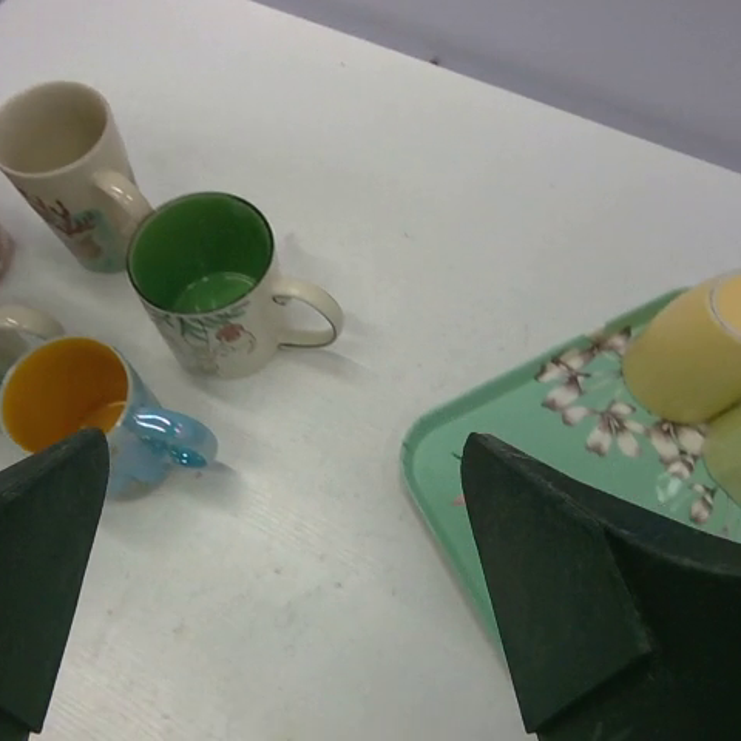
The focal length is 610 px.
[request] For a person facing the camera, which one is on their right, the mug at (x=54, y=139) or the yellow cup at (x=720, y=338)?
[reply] the mug
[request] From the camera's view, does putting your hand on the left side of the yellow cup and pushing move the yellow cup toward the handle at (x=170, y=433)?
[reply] no
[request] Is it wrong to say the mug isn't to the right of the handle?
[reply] no
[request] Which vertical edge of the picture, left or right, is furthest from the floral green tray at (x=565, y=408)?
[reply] left
